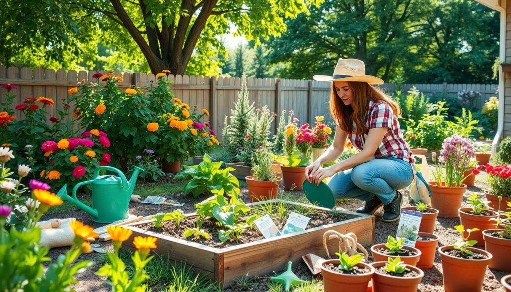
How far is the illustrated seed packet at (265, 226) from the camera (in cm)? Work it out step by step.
Endpoints: (260, 216), (274, 237)
Actual span ≈ 14.1 cm
Apparent span = √((274 − 260)² + (237 − 216)²) = 25 px
Focal length ≈ 480 px
Depth = focal length × actual span ÷ apparent span = 480 × 14.1 ÷ 25 = 270.7 cm
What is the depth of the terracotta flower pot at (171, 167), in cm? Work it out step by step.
Endpoints: (162, 168), (180, 166)
Actual span ≈ 23.6 cm
Apparent span = √((180 − 162)² + (168 − 166)²) = 18 px
Depth = focal length × actual span ÷ apparent span = 480 × 23.6 ÷ 18 = 629.3 cm
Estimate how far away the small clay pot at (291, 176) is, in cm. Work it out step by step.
Endpoints: (292, 166), (292, 190)
Actual span ≈ 25.5 cm
Apparent span = 190 − 166 = 24 px
Depth = focal length × actual span ÷ apparent span = 480 × 25.5 ÷ 24 = 510.0 cm
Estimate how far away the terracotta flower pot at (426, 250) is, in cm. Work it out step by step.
Endpoints: (429, 233), (421, 268)
Actual span ≈ 21.4 cm
Apparent span = √((429 − 421)² + (268 − 233)²) = 36 px
Depth = focal length × actual span ÷ apparent span = 480 × 21.4 ÷ 36 = 285.3 cm
